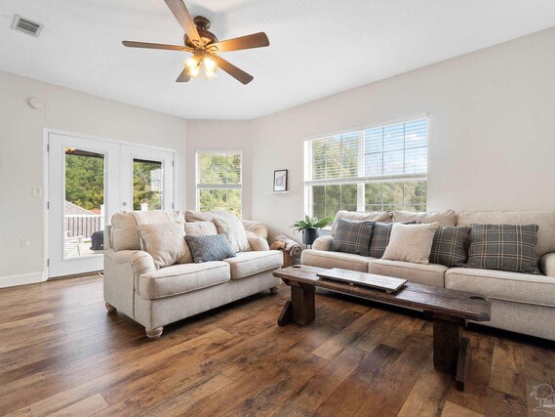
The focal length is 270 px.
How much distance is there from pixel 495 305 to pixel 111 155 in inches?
198

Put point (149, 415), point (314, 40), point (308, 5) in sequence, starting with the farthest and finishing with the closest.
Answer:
point (314, 40), point (308, 5), point (149, 415)

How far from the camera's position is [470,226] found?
2.67 m

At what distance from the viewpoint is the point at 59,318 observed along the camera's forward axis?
2338mm

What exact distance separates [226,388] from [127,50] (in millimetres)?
3274

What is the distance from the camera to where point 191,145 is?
5086 mm

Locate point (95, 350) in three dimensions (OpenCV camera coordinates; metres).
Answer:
(-1.27, 0.98, 1.84)

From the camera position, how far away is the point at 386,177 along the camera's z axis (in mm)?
3552

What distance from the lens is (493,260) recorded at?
7.51ft

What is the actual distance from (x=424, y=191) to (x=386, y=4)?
6.71ft

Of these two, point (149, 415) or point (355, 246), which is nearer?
point (149, 415)

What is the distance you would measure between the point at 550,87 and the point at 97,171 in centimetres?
560

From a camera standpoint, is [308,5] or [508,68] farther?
[508,68]

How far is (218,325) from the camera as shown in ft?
7.38

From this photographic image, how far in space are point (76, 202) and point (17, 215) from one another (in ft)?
2.19

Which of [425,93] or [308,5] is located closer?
[308,5]

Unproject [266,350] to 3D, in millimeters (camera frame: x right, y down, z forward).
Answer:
(-75, 984, 1861)

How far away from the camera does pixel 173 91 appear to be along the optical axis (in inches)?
151

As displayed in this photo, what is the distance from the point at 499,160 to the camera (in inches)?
111

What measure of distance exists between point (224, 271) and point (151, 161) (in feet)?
10.4

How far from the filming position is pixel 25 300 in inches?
110

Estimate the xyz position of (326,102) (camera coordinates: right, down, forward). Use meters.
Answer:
(0.75, -1.64, 4.13)

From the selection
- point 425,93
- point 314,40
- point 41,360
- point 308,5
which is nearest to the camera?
point 41,360
